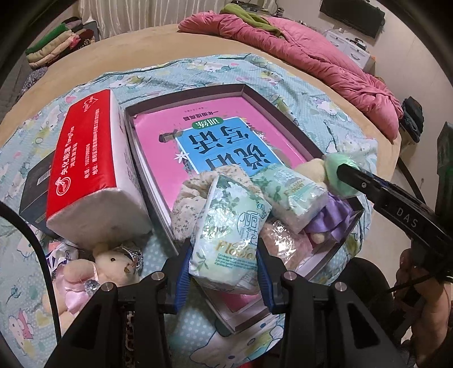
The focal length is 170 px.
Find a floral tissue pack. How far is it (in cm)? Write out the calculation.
Position in the image: (232, 219)
Endpoints: (194, 228), (257, 238)
Size in pixels = √((257 − 194)² + (238 − 228)²) = 64 px
Physical size ≈ 4.0 cm
Depth = focal length × physical size / size in pixels = 170 × 4.0 / 64 = 10.6 cm
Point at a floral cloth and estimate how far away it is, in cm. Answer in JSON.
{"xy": [198, 341], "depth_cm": 11.8}
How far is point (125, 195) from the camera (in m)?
0.105
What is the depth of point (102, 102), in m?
0.136
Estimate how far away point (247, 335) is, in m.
0.129
